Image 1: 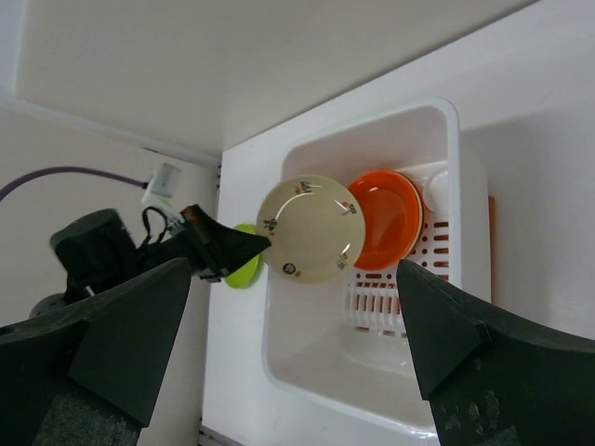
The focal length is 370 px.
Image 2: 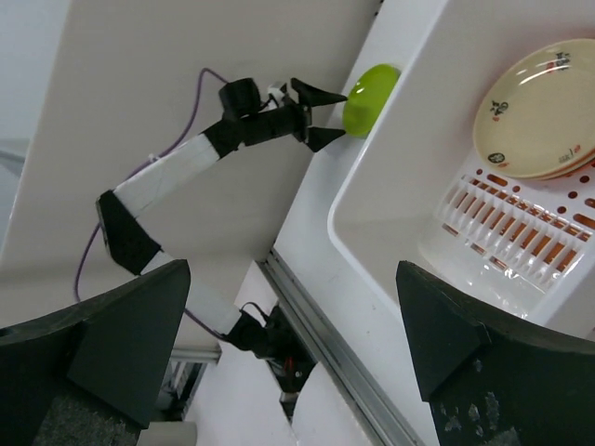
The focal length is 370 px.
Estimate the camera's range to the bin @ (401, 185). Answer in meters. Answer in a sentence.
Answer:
The camera is 0.465 meters from the bin @ (401, 185).
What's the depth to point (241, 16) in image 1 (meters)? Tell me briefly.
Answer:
Around 0.528 meters.
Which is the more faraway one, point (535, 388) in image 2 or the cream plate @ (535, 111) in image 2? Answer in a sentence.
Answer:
That would be the cream plate @ (535, 111) in image 2.
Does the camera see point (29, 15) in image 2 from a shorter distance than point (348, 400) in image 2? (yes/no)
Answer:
no
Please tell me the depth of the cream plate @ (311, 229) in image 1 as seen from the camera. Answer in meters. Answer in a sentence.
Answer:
It's about 0.514 meters away.
